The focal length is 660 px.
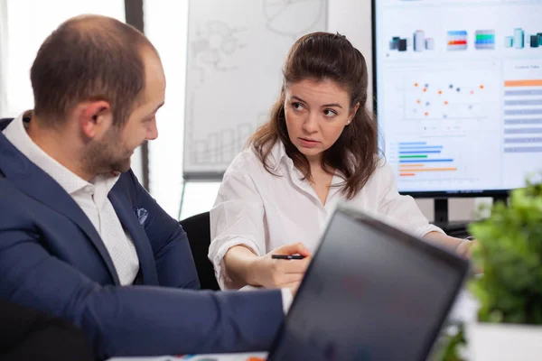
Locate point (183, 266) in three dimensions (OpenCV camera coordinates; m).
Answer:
(-0.23, 0.23, 1.72)

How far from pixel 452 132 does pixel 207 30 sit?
170cm

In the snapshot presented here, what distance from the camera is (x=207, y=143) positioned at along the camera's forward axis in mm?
3723

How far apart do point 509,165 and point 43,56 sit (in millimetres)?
1848

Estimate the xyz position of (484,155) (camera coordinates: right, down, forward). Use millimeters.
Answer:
(825, -96, 2539)

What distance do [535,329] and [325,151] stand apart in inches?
58.5

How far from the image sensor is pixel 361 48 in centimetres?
370

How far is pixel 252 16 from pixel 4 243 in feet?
9.03

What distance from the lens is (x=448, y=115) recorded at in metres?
2.55

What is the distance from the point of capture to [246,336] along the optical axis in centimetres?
108

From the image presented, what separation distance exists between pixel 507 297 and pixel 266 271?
82 cm

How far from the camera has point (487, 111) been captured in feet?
8.29

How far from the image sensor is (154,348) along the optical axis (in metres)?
1.06

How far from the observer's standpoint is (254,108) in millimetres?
3680

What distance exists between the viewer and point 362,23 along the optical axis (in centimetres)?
370

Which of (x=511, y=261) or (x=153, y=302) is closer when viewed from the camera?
(x=511, y=261)

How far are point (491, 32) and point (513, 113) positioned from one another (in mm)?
320

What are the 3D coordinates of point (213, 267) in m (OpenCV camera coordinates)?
(-0.17, 0.25, 1.92)

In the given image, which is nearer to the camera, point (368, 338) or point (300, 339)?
point (368, 338)

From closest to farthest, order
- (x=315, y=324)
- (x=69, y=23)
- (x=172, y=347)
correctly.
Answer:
(x=315, y=324)
(x=172, y=347)
(x=69, y=23)

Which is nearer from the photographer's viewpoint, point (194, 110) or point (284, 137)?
point (284, 137)

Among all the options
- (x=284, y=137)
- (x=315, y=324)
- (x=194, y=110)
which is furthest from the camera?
(x=194, y=110)

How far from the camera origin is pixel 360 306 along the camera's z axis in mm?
737
